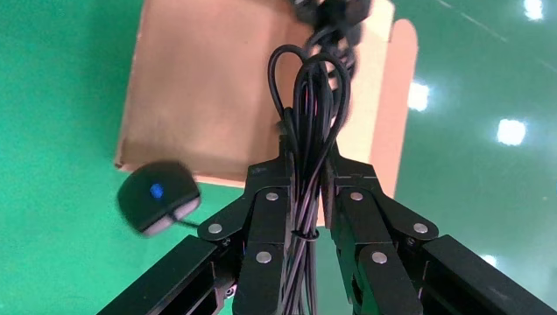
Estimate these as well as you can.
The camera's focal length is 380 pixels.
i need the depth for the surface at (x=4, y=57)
around 33.5 centimetres
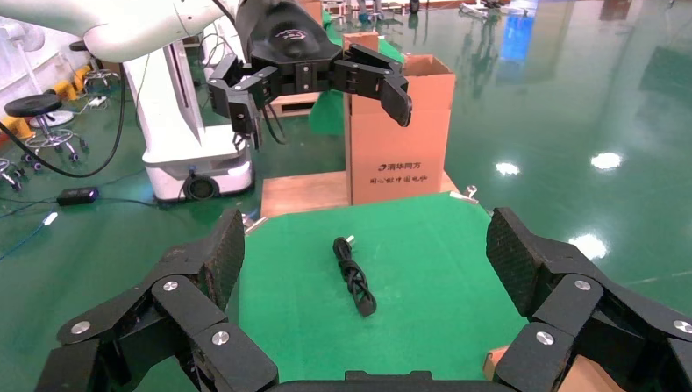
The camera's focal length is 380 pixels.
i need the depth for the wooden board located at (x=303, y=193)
around 224.0 centimetres
